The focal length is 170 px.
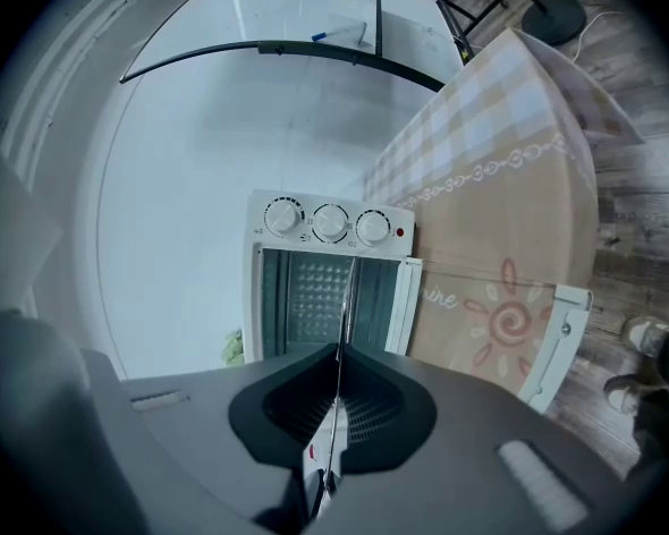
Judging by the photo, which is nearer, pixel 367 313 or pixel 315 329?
pixel 367 313

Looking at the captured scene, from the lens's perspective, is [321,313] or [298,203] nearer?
[298,203]

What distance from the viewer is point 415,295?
231mm

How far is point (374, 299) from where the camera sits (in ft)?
1.225

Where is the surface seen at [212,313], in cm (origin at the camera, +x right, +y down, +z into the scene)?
(-49.2, 18.7, 60.4)

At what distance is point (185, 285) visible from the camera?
0.570 m

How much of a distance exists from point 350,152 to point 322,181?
0.165 m

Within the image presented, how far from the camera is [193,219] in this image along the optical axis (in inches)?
21.12

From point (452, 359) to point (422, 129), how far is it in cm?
37.4

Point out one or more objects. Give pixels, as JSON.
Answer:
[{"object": "rack", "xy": [345, 305]}]

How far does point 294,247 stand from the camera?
22.4 cm

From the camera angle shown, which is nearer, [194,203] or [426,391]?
[426,391]

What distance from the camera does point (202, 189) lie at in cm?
52.3

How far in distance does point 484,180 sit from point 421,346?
236mm

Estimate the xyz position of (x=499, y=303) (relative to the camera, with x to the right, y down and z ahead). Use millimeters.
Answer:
(154, 35, 120)

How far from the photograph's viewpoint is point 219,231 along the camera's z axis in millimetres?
560

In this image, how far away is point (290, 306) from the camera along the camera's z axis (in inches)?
18.97

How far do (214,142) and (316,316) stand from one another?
75.2 cm
